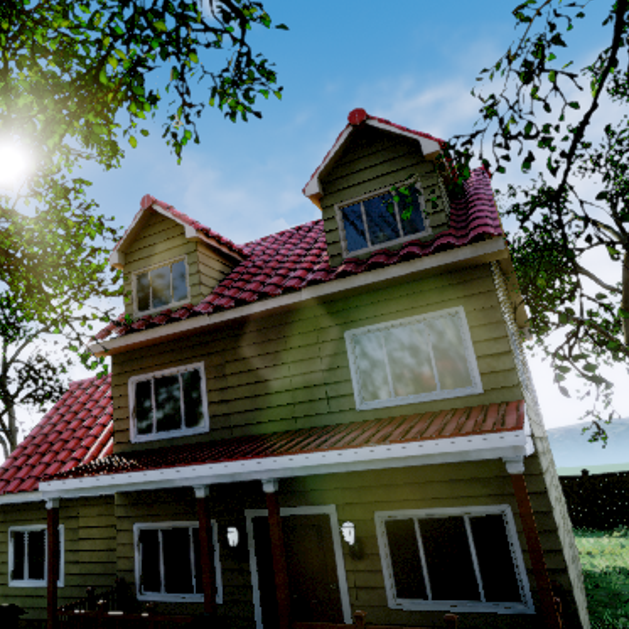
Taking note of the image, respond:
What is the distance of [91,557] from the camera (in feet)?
39.4

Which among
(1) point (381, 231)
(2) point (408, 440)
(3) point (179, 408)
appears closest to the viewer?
(2) point (408, 440)

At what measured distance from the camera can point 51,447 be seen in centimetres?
1396

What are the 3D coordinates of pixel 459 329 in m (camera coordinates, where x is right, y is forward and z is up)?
(2.26, 9.15, -0.23)

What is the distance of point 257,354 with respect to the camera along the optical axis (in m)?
10.4

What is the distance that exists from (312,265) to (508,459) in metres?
5.33

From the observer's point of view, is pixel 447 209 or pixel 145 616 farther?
pixel 447 209

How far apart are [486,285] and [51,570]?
8812 mm

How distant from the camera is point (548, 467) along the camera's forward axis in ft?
36.0

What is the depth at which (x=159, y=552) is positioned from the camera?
10.4m

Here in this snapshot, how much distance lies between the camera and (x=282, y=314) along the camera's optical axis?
33.9ft

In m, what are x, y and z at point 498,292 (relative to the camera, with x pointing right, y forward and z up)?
(2.88, 9.25, 0.37)

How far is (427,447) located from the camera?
274 inches

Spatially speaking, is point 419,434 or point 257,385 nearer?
point 419,434

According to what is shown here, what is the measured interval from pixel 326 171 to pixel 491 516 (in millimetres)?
6452

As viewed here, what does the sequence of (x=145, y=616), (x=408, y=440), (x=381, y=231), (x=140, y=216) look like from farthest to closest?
(x=140, y=216) → (x=381, y=231) → (x=145, y=616) → (x=408, y=440)

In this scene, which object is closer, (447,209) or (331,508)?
(331,508)

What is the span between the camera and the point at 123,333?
11.2 metres

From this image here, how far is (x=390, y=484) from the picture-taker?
355 inches

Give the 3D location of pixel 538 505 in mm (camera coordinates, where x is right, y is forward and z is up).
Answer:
(3065, 8243, -2659)

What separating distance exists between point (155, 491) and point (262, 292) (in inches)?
182

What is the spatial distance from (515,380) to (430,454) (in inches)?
94.2

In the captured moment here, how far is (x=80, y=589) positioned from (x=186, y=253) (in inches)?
321
